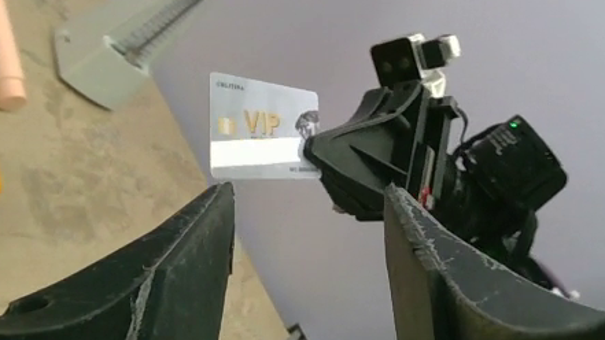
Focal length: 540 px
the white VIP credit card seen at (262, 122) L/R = Left.
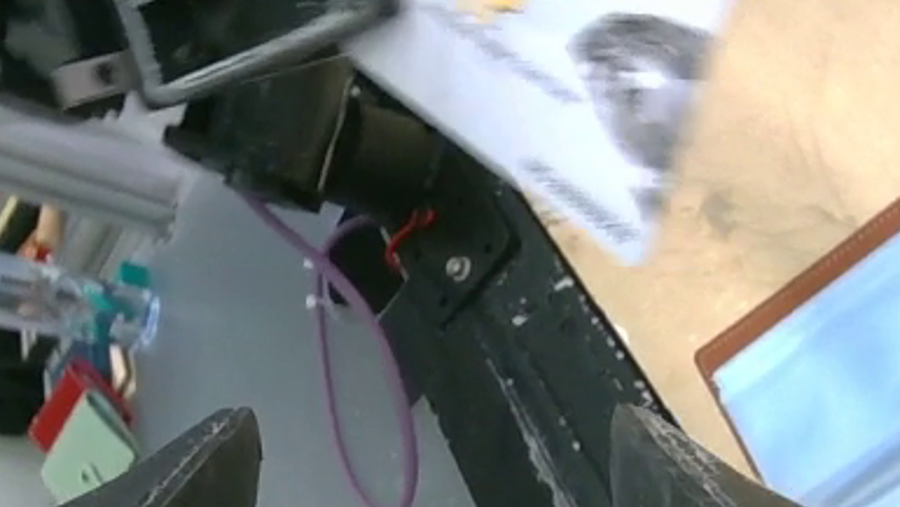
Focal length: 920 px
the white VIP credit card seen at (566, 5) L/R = Right.
